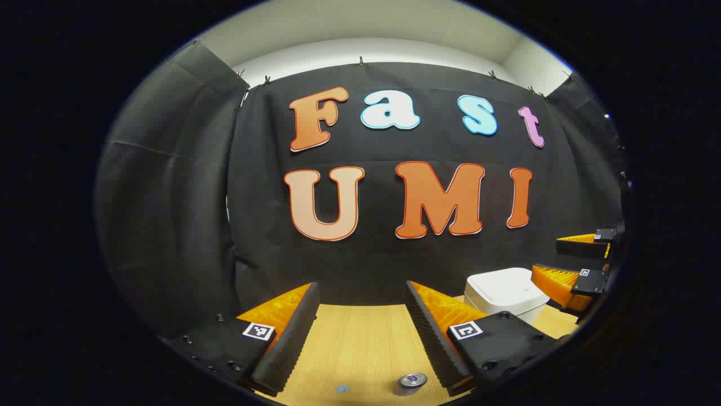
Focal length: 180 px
Where along the depth axis is the spot at (386, 141), counting from the camera?
Answer: 26.5in.
Give me the range from the camera to the spot at (386, 225).
Answer: 26.3in.
Order the spot at (286, 154) and the desktop seen at (360, 344) by distance to the camera: which is closest?
Answer: The desktop seen at (360, 344).
I want to know how far the spot at (319, 179) is from the camera.
Answer: 26.8in.
Range to the spot at (237, 242)?
Answer: 26.5in.
Compute the norm of the vector from the spot at (286, 154) to the desktop seen at (360, 344).
Answer: 33.9in.
